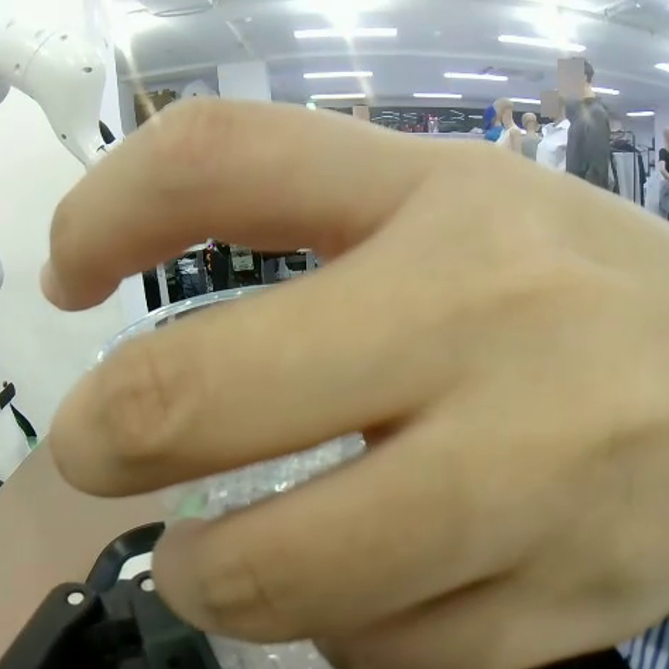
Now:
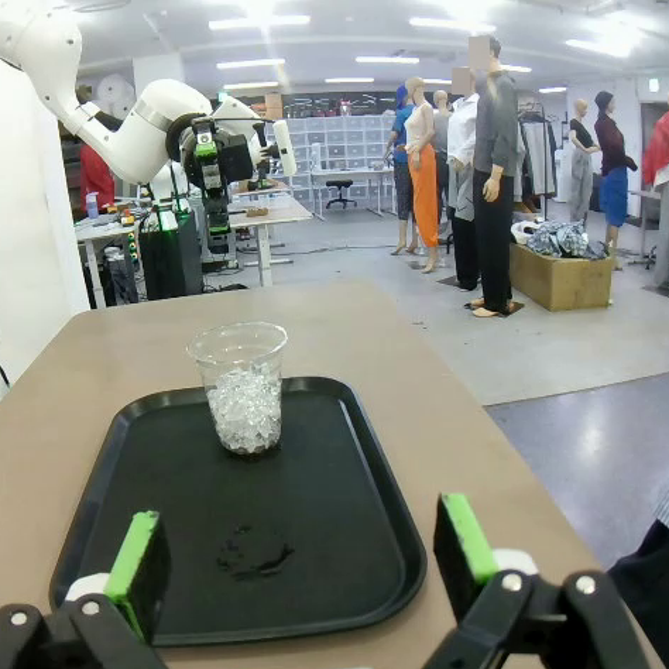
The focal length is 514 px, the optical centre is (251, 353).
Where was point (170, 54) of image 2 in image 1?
[255, 62]
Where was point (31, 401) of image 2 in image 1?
[27, 498]
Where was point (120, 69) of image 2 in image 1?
[206, 75]
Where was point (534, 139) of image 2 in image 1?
[623, 169]
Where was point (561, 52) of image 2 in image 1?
[650, 76]
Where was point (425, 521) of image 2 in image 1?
out of view
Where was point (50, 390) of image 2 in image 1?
[50, 484]
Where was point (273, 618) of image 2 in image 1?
out of view
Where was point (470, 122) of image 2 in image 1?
[560, 149]
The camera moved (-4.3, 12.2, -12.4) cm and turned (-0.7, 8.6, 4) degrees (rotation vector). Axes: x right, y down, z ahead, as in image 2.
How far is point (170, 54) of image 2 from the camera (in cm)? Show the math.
Match in image 1: (255, 62)
Lens distortion: too large to triangulate
Depth by eye ≈ 514.9 cm
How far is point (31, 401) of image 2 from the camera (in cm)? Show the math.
Match in image 1: (27, 498)
Lens distortion: too large to triangulate
Depth by eye ≈ 63.4 cm
